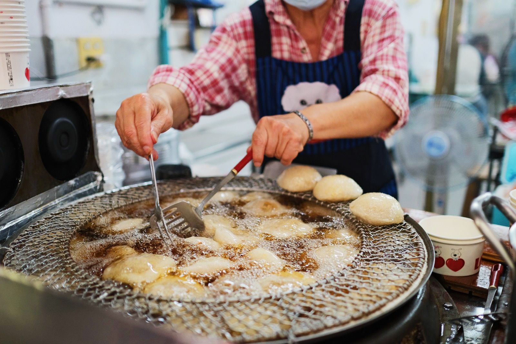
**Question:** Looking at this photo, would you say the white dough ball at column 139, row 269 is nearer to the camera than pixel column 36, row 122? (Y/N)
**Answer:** Y

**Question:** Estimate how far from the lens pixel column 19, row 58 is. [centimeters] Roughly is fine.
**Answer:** Somewhere near 105 centimeters.

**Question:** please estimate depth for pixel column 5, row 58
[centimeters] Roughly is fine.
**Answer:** I'd estimate 102 centimeters.

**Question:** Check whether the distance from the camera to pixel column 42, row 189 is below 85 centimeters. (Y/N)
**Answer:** N

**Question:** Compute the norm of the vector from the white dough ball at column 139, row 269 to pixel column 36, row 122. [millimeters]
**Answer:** Just about 382 millimeters.

